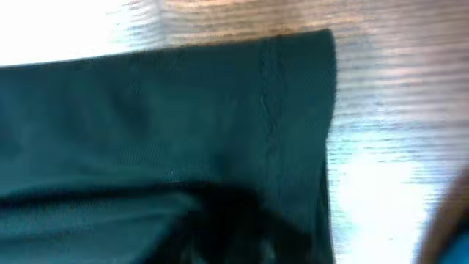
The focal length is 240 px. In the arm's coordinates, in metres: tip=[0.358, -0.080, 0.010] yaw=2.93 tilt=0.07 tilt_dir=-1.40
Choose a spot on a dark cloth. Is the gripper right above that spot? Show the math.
Dark cloth: at (129, 125)
Spot straight below the gripper: (233, 195)
Offset right in the picture ≈ -0.043 m
Offset up in the picture ≈ 0.034 m
Picture right, in the arm's axes = (cos(yaw), sin(yaw)) = (cos(2.93), sin(2.93)) = (-0.978, 0.210)
Picture up, in the arm's axes = (-sin(yaw), cos(yaw)) = (-0.210, -0.978)
Move = offset right × picture right + offset up × picture up = -0.043 × (-0.978, 0.210) + 0.034 × (-0.210, -0.978) = (0.035, -0.042) m
New position = tip + move = (0.358, -0.080) + (0.035, -0.042) = (0.393, -0.122) m
Distance to move = √(0.035² + (-0.042)²) = 0.055 m
Lined up (within 0.02 m)? 0.055 ≥ 0.02, so no
